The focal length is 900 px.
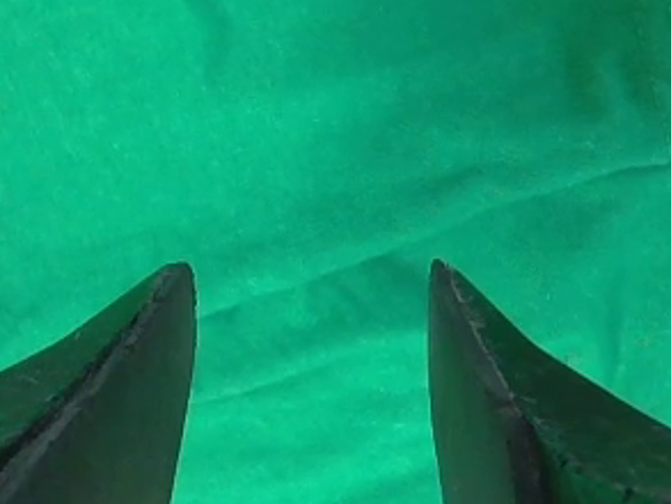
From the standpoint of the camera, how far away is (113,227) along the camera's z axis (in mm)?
204

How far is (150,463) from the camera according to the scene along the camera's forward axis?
120 mm

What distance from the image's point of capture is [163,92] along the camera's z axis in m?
0.186

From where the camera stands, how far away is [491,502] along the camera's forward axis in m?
0.086

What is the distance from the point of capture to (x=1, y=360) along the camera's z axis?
0.229 m

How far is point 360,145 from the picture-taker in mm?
188

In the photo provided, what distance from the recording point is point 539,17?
0.171 meters

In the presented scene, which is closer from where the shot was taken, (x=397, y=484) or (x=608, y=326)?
(x=608, y=326)

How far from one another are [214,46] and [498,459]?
0.122 meters

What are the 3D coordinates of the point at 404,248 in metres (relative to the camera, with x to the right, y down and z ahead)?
(0.015, -0.001, 0.201)

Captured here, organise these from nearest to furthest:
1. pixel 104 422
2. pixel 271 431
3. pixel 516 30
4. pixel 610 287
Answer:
pixel 104 422, pixel 516 30, pixel 610 287, pixel 271 431

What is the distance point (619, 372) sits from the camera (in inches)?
8.34

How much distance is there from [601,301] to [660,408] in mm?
33

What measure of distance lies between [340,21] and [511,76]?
1.41 inches

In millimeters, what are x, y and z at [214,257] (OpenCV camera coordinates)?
(-28, 1, 206)

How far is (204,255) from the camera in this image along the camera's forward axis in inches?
8.09

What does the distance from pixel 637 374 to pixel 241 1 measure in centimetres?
12.4

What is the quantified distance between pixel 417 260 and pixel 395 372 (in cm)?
3.3

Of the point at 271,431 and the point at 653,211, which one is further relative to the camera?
the point at 271,431

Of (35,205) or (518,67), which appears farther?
(35,205)

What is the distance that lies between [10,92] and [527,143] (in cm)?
10.9

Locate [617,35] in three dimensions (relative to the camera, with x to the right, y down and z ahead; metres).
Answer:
(0.055, -0.042, 0.171)

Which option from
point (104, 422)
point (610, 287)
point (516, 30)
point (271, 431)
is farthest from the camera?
point (271, 431)
